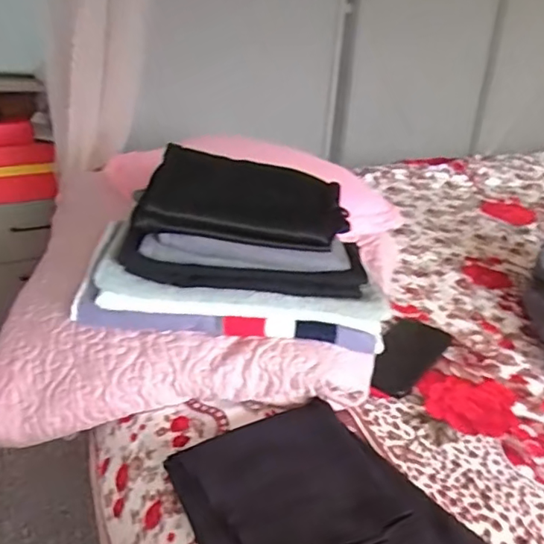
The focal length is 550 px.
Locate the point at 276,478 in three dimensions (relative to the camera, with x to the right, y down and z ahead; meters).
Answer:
(0.004, 0.190, 0.510)

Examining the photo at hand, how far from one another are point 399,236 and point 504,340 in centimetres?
32.6

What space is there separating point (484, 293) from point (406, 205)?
369mm

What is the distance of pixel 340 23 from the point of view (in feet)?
4.825

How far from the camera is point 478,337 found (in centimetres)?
77.4

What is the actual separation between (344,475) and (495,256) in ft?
2.037

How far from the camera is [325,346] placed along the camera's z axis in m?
0.608

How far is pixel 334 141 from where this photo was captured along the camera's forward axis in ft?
5.325

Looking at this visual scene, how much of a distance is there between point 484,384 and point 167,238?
0.425 m

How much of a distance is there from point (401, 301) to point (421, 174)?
1.928 ft

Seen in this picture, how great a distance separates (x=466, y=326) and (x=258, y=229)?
1.251 feet

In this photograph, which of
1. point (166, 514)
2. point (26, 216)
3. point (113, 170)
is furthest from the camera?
point (26, 216)

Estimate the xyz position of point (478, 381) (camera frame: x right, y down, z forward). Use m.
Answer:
(0.259, 0.137, 0.691)

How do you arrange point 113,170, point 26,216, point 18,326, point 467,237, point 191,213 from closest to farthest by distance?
point 191,213 < point 18,326 < point 113,170 < point 467,237 < point 26,216

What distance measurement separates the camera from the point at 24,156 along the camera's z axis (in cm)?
123.7

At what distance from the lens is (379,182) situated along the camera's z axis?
1274 millimetres

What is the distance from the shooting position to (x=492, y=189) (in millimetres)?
1300

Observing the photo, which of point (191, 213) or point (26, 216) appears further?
point (26, 216)

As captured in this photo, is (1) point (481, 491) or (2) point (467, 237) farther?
(2) point (467, 237)

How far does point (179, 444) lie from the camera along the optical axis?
56.7 cm

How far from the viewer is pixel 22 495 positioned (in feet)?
3.447

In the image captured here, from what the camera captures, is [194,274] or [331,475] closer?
[331,475]

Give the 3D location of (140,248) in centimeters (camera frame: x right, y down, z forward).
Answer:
(-14.2, -2.5, 59.5)
